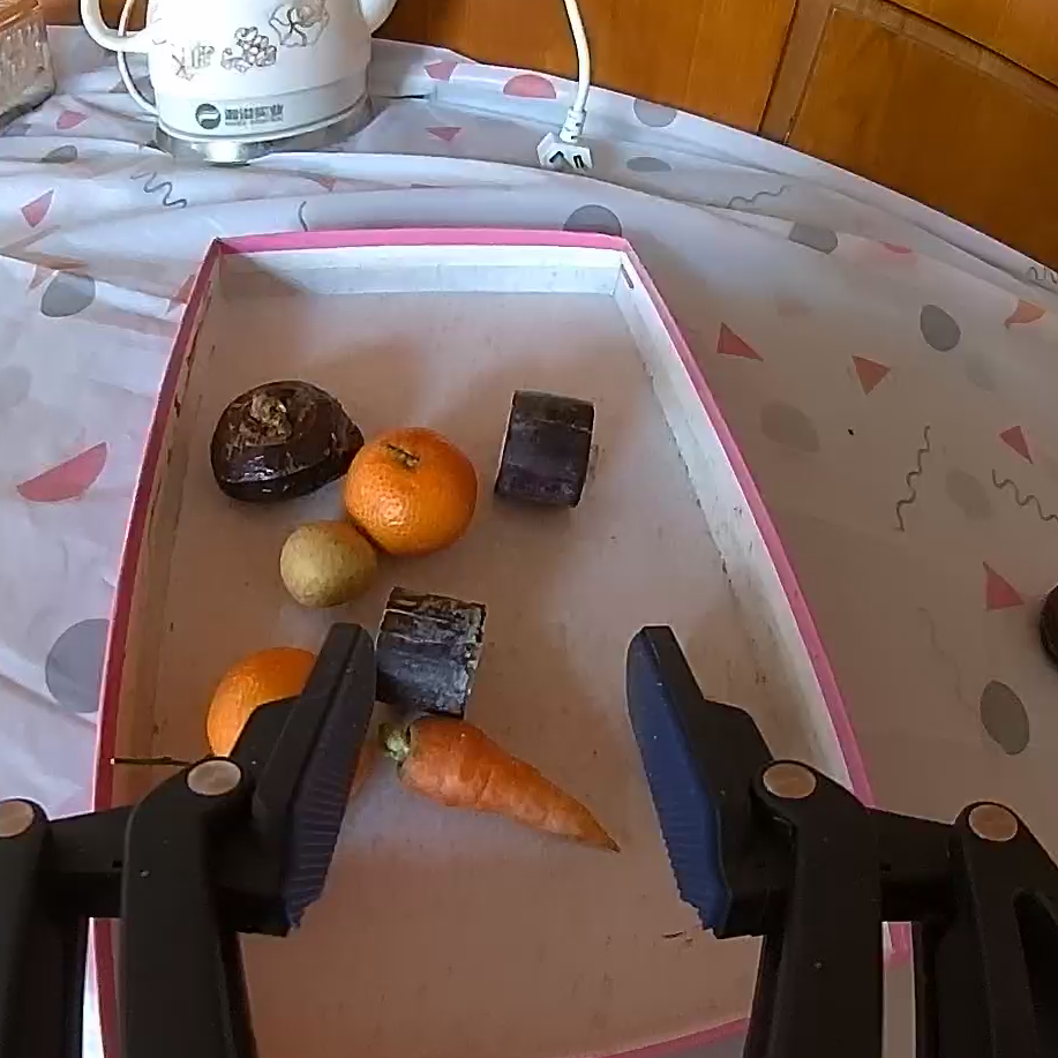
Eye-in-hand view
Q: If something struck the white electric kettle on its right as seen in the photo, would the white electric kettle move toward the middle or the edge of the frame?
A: the edge
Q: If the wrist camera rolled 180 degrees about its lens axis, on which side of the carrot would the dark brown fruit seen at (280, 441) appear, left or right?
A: right
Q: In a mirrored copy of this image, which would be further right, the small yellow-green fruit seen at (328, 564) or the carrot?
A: the small yellow-green fruit
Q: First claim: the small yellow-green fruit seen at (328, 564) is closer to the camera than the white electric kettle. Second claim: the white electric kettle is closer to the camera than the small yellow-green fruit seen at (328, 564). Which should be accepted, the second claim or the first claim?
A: the first claim
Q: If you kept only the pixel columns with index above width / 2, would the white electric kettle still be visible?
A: no
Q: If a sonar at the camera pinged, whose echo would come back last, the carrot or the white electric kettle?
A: the white electric kettle
